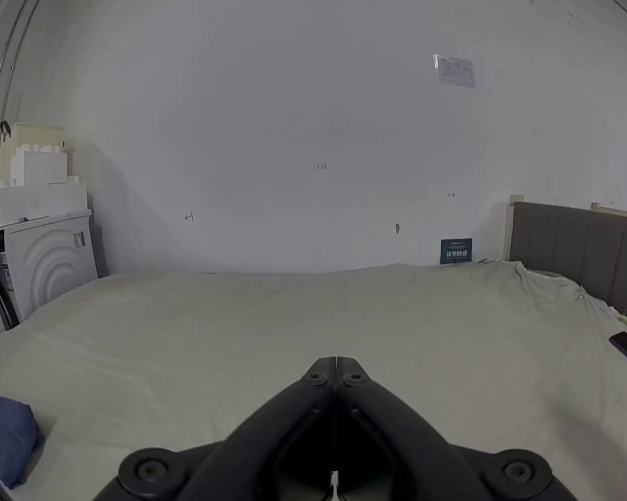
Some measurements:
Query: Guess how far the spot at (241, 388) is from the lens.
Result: Relative to the camera, the spot at (241, 388) sits at a depth of 445 millimeters.
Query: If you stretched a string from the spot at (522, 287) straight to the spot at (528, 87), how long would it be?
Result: As the crow flies, the spot at (522, 287) to the spot at (528, 87) is 1153 millimeters.
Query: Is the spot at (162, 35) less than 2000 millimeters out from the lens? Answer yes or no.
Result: Yes.
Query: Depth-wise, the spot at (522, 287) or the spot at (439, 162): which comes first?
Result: Of the two, the spot at (522, 287) and the spot at (439, 162), the one nearest the camera is the spot at (522, 287).
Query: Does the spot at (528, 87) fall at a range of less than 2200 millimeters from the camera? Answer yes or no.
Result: Yes.
